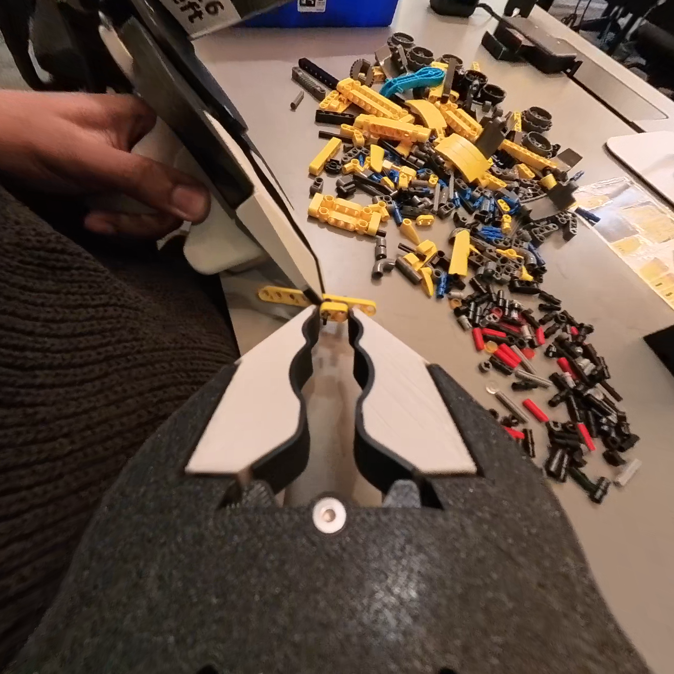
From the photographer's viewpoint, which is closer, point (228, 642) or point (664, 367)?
point (228, 642)

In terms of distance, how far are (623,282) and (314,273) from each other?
0.281 m

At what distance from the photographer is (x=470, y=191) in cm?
26.4

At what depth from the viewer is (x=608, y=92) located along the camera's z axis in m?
0.444

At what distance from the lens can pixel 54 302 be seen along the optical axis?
9.8 centimetres

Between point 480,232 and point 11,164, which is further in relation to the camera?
point 480,232

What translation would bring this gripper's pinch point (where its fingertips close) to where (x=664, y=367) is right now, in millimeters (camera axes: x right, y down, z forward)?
(247, 37, 61)

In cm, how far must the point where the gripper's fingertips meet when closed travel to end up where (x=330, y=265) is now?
6.8

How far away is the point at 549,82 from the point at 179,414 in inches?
25.42

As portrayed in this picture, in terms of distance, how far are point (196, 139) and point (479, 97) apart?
37.7 cm

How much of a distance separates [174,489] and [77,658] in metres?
0.025

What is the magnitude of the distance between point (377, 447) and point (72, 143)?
18.6 centimetres

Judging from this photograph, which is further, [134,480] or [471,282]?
[471,282]

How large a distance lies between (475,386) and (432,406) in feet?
0.395

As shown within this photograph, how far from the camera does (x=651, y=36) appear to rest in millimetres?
1378

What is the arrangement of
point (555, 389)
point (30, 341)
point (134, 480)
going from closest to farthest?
point (134, 480), point (30, 341), point (555, 389)

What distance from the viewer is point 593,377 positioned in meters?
0.190

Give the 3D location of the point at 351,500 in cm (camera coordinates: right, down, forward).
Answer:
(0.7, 8.3, 14.3)

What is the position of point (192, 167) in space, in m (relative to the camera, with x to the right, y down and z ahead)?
(-0.071, -0.084, 0.140)

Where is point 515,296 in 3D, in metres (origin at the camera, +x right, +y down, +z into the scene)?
(0.141, -0.032, 0.223)

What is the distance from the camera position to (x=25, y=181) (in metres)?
0.136

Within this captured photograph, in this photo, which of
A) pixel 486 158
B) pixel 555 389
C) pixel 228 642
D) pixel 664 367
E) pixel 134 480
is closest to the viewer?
pixel 228 642

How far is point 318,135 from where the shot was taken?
0.912 ft

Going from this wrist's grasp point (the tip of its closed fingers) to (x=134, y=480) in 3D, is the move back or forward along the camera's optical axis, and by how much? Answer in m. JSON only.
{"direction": "back", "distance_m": 0.091}

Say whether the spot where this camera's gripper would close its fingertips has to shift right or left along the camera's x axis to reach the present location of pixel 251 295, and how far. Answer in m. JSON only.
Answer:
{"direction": "left", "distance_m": 0.057}

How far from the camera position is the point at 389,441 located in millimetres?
70

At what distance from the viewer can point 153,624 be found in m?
0.040
